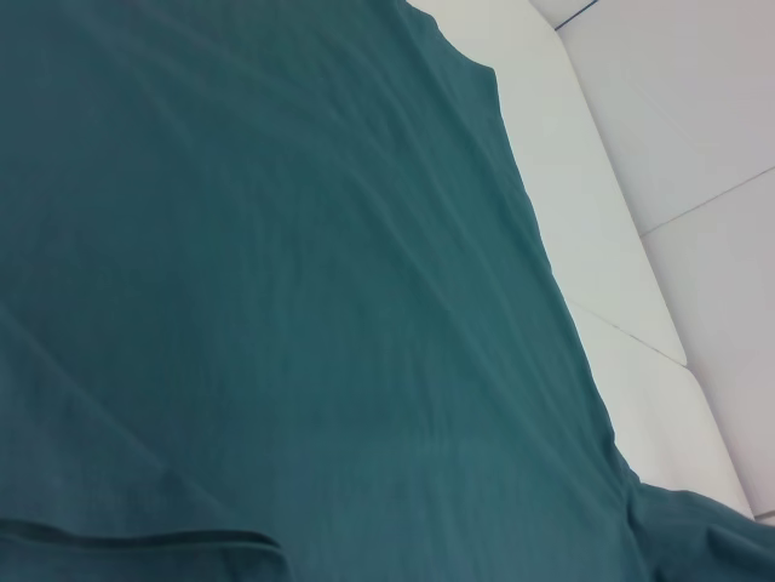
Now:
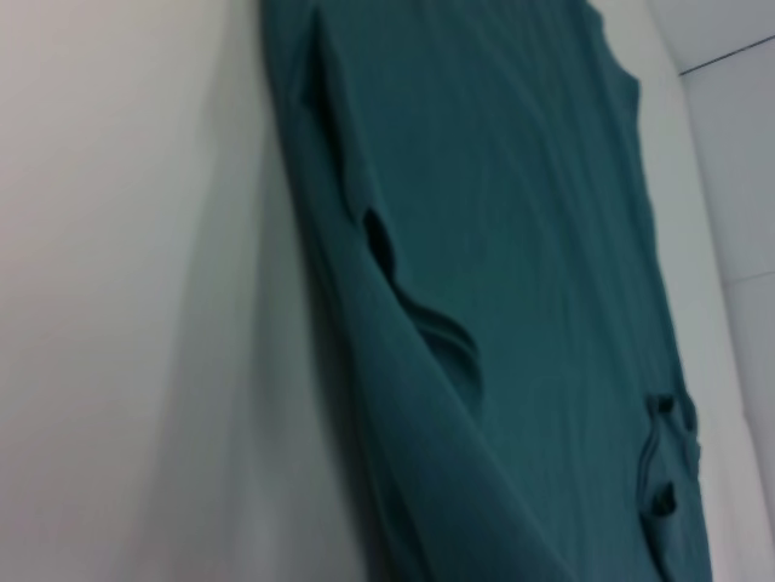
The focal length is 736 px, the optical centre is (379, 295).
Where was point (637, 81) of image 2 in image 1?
[490, 69]
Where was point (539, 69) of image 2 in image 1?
[353, 115]
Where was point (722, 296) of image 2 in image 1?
[643, 246]
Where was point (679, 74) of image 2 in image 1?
[555, 29]
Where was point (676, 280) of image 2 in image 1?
[577, 261]
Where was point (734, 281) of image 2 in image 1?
[651, 229]
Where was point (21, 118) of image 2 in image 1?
out of view
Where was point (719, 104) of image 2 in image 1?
[601, 50]
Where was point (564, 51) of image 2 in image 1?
[387, 77]
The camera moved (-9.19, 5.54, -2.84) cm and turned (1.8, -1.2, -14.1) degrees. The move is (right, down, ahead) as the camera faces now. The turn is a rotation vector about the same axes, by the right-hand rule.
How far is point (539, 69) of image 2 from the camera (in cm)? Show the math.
In image 1: (353, 115)
Lens distortion: small
Corrected for the turn = (353, 115) rotated by (-1.8, 1.2, 14.1) degrees = (410, 140)
Parallax in x = 410 - 539 = -129 px
Pixels from centre = 410 - 379 = 31 px
Depth = (focal length × move right - pixels from centre × move ahead) / parallax = (736 × (-9.19) - 31 × (-2.84)) / (-129) = (-6763.84 - (-88.04)) / (-129) = -6675.8 / (-129) = 51.8 cm
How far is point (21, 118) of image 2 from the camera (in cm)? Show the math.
In image 1: out of view, so can't triangulate
Estimated depth ≈ 16.5 cm
